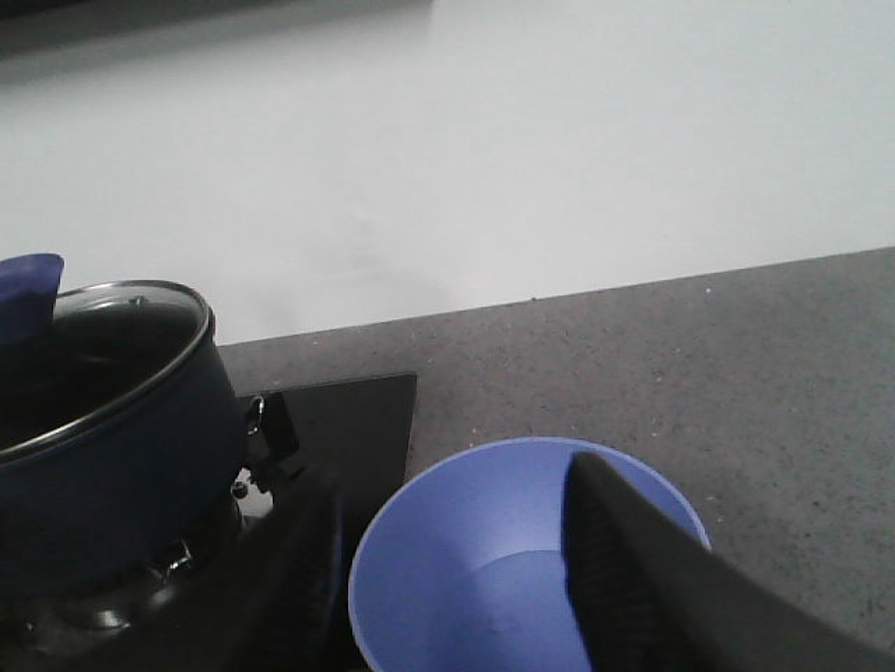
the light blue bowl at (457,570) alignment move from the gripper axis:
0 cm to the right and 18 cm down
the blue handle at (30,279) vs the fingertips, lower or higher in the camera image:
higher
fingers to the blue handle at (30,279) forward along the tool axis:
24 cm
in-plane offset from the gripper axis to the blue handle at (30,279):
21 cm to the left and 3 cm down
